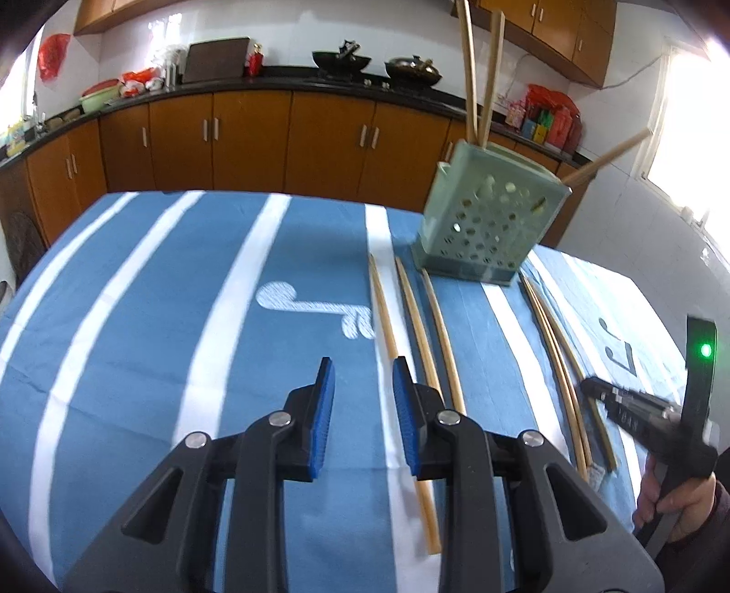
Question: Depth of the point at [563, 343] from the viewer? (Unit: cm) Roughly is fine. Don't use digits.
Answer: twenty-six centimetres

Question: How far away does the point at [147, 387] sit from the point where this was shot? (Unit: cm) Roughly is fine. Don't use digits.
Answer: fifteen centimetres

Question: I need to know which of the point at [362, 483] and the point at [331, 256] is farther from the camera.
Answer: the point at [331, 256]

Question: How much distance separates the camera from the point at [223, 351]? (Unit: cm) Roughly is fine. Don't use digits.
Answer: eighteen centimetres

